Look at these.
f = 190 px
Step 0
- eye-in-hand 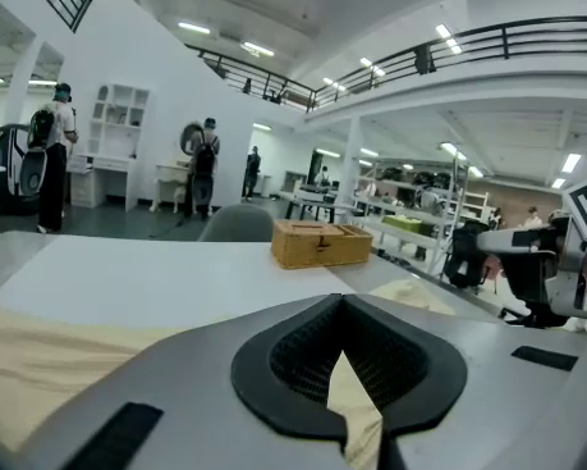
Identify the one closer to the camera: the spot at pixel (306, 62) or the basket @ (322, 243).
The basket @ (322, 243)
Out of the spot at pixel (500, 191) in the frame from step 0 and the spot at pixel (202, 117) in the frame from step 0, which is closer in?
The spot at pixel (202, 117) in the frame from step 0
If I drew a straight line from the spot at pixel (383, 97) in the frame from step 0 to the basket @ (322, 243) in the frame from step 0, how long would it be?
Around 3.42 m
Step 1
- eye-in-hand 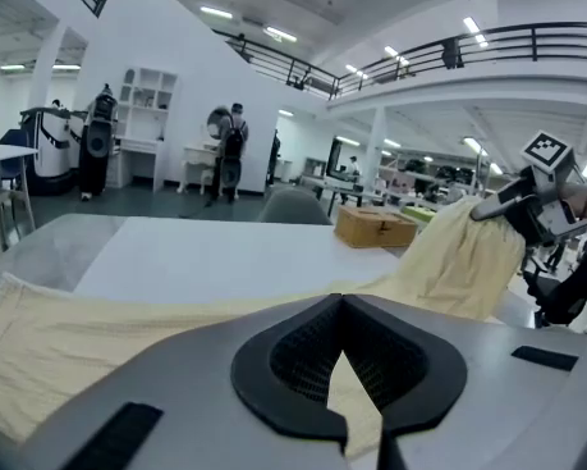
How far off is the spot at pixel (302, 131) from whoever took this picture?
Around 5.95 m
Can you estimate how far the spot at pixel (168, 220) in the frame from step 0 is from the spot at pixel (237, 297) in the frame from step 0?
Around 2.92 m
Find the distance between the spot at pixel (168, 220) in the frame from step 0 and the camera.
Around 2.72 m
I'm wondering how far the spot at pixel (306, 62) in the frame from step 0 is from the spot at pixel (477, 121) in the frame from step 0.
Around 6.27 m
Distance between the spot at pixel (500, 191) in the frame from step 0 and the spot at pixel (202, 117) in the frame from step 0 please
Around 8.33 m
